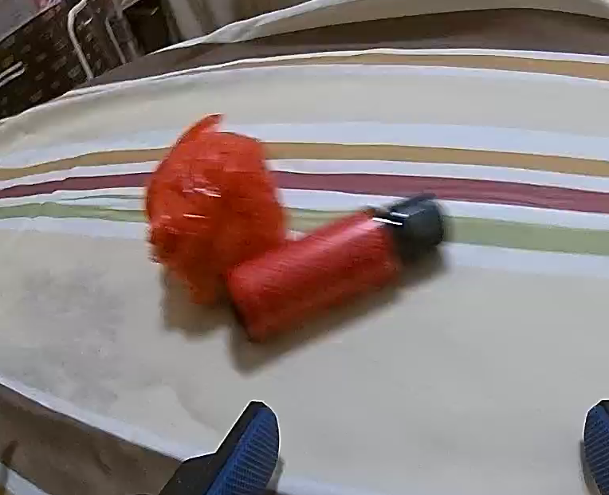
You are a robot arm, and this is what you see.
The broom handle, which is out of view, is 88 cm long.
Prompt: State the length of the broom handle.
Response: 88 cm

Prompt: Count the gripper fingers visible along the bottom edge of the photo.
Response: two

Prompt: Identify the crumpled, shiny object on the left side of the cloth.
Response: It looks like a crumpled red plastic bag.

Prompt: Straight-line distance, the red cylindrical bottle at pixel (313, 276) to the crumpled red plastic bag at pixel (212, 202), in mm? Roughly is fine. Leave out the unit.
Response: 39

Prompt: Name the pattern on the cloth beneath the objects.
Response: colored stripes

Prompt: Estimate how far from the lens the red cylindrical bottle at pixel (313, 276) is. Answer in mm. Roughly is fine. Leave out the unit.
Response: 141

